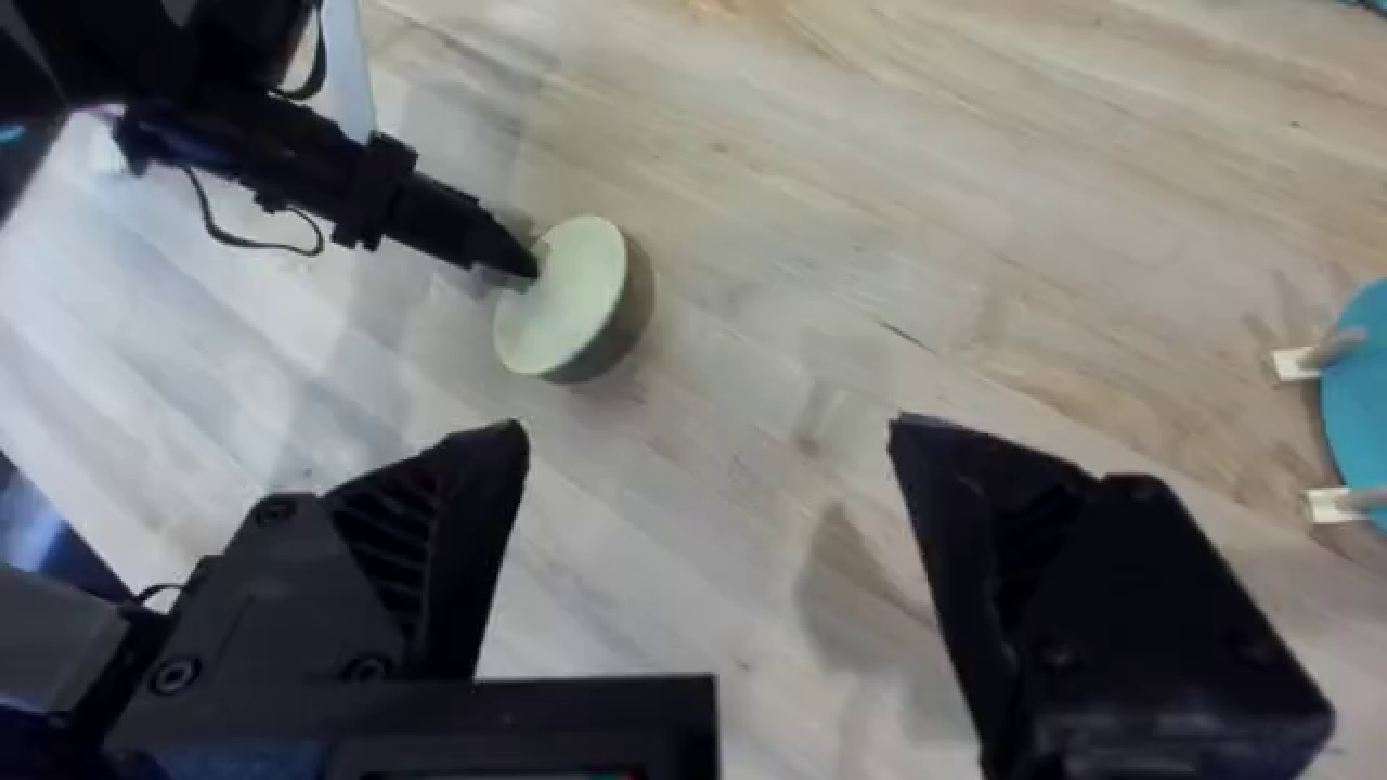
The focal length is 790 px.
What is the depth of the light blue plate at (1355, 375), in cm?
37.4
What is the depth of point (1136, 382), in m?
0.416
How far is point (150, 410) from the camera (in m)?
0.647
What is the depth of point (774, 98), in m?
0.519
